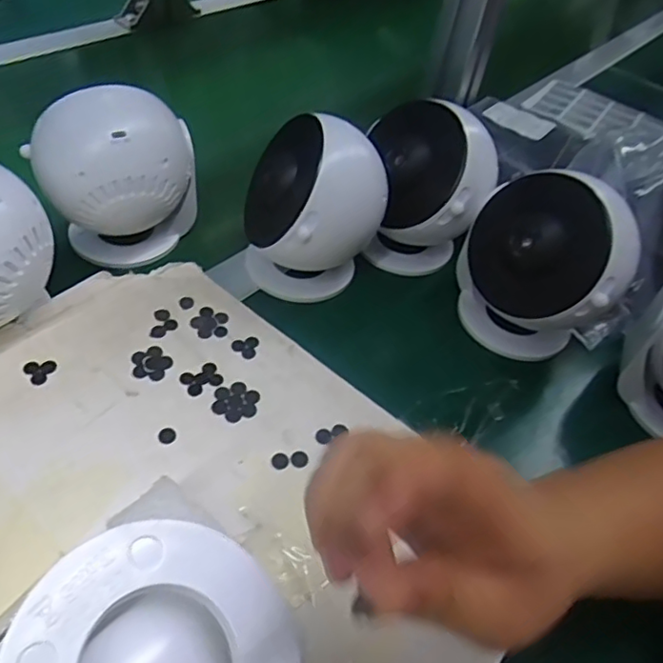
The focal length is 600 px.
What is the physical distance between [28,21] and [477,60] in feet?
2.83

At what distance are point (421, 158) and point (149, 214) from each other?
0.20 metres

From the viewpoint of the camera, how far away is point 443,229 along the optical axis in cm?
44.1

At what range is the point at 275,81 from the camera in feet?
5.58

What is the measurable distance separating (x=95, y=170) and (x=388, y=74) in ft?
3.64

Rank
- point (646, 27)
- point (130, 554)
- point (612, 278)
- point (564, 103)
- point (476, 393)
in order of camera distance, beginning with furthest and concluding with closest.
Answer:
point (646, 27) → point (564, 103) → point (476, 393) → point (612, 278) → point (130, 554)

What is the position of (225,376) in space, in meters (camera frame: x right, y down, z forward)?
(-0.071, 0.030, 0.395)

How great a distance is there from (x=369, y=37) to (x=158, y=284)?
1105 mm

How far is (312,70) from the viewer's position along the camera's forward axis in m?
1.55

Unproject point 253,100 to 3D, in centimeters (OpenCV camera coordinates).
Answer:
(-23.8, -70.8, 179.4)

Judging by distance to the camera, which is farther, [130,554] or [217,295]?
[217,295]

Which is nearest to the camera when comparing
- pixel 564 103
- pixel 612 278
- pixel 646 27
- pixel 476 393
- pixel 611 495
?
pixel 611 495

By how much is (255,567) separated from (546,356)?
313mm

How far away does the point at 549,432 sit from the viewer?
1.332 feet

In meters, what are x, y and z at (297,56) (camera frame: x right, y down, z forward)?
(-0.091, -0.738, 1.571)

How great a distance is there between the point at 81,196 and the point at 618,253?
35.3 centimetres

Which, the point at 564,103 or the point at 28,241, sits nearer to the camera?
the point at 28,241

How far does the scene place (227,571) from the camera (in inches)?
7.77

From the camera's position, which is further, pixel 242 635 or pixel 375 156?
pixel 375 156

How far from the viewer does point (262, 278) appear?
0.46m

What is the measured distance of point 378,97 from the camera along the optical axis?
4.651 feet

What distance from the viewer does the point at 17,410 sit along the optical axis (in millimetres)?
353

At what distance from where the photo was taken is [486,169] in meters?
0.43
